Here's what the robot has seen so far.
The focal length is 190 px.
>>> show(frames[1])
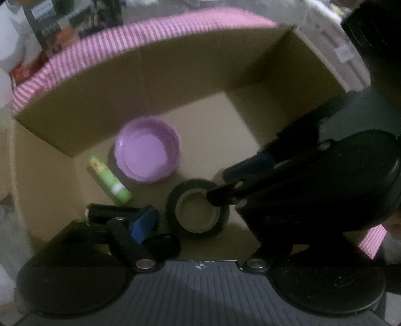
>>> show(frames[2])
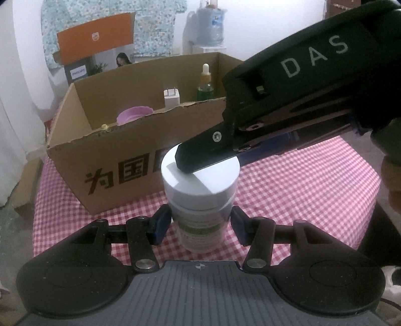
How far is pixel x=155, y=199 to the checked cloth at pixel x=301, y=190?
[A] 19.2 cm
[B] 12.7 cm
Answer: A
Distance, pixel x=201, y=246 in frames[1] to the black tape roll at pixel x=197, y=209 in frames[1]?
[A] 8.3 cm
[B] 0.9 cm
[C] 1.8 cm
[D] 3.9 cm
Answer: D
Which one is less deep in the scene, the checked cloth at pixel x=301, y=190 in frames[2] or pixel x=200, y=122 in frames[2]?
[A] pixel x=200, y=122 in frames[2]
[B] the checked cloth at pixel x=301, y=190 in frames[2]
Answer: A
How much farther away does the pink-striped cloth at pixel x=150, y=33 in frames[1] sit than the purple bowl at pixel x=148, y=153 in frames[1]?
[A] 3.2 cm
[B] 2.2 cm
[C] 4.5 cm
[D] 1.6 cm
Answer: C
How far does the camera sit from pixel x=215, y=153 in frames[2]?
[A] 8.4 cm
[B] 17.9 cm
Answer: A
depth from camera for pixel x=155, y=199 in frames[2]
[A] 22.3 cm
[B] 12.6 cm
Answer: A
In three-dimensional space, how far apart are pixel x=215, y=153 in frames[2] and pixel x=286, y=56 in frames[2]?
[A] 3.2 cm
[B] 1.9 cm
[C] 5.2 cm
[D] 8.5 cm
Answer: C
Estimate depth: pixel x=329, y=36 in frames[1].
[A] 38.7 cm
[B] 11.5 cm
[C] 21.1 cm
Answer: A
